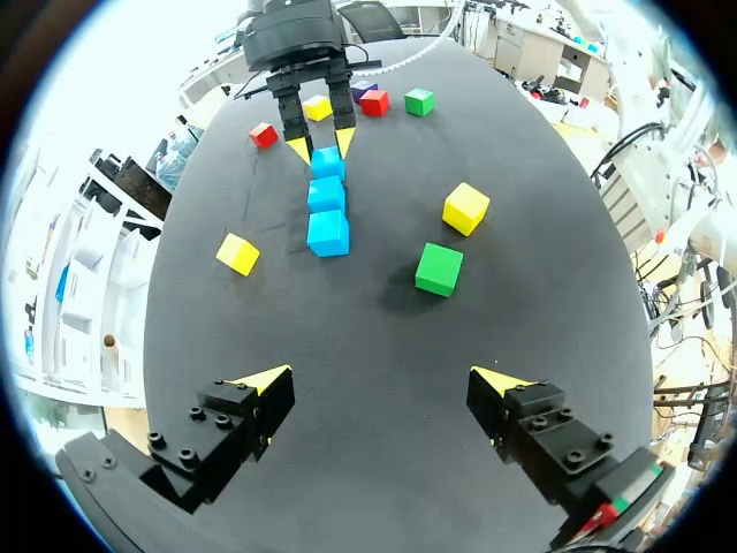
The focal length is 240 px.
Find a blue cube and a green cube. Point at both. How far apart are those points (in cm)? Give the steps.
Blue cube: at (328, 233), depth ≈ 19.8 cm
Green cube: at (439, 267), depth ≈ 17.6 cm
Gap in the image plane ≈ 9.2 cm
Depth gap = 19.8 − 17.6 = 2.2 cm
Straight-line distance = √(gap in the image plane² + depth gap²) = √(9.2² + 2.2²) = 9.5 cm
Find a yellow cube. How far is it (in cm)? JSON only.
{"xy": [464, 210], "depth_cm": 18.7}
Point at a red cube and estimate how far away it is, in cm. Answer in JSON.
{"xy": [374, 103], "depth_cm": 26.7}
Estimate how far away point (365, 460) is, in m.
0.161
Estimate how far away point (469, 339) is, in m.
0.183
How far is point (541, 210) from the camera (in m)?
0.210
